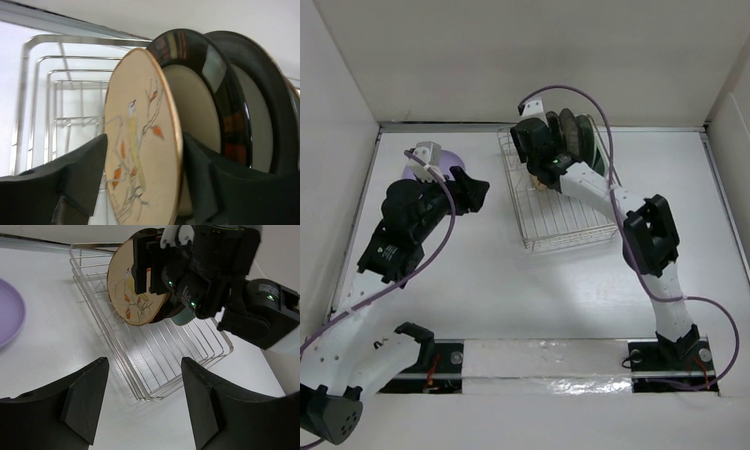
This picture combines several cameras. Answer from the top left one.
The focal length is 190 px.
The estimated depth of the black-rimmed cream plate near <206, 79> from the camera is 13 centimeters.
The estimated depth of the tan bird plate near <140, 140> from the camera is 18 centimeters.
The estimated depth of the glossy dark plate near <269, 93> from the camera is 13 centimeters.
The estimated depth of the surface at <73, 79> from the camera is 32 centimeters.
